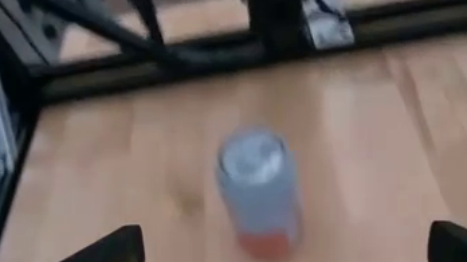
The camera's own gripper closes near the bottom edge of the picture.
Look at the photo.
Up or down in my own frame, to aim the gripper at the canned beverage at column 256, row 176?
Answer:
down
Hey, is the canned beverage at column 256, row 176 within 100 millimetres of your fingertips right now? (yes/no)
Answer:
no
